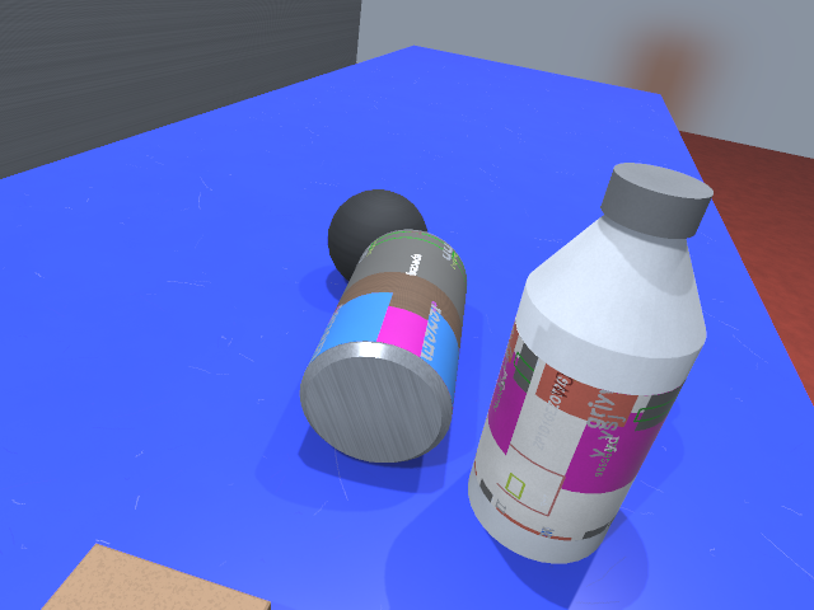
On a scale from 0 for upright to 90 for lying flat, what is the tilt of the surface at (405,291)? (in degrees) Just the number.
87
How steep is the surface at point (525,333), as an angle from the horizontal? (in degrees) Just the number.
89
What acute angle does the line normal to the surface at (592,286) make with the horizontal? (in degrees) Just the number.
31
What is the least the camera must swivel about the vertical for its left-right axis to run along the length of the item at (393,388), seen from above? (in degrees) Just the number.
82
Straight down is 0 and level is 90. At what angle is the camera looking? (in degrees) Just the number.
58
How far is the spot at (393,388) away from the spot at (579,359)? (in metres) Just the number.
0.08
